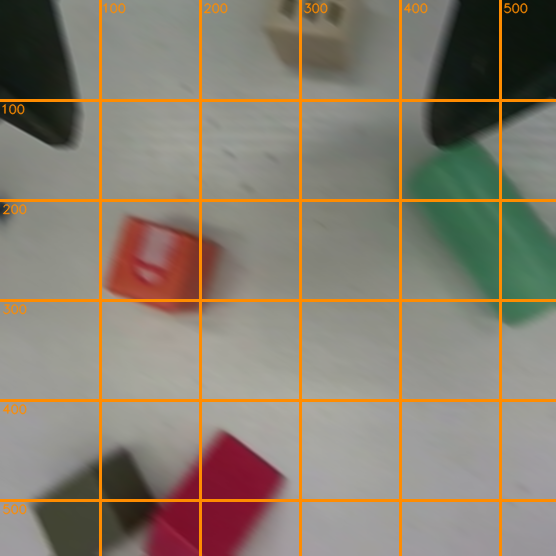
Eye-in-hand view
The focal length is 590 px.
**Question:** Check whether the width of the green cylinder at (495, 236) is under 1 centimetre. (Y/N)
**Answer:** N.

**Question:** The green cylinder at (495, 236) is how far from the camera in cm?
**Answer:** 18.3

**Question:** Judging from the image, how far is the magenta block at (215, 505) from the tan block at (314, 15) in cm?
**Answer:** 17.7

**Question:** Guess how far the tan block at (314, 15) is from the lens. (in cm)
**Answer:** 20.9

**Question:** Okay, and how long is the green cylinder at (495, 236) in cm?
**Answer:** 5.8

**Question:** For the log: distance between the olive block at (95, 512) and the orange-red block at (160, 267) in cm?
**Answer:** 8.9

